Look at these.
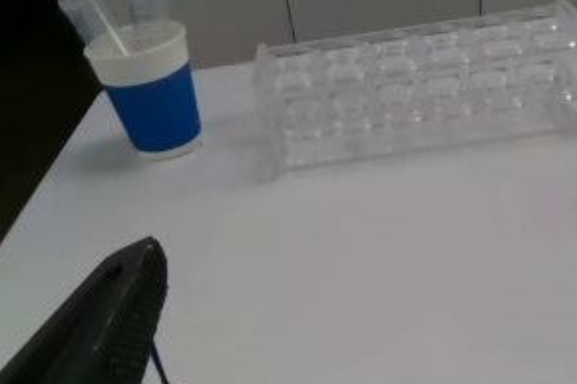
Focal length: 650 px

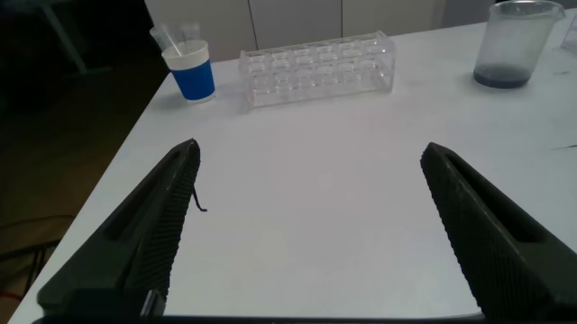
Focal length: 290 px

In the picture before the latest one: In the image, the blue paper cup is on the left.
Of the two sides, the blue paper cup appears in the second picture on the left.
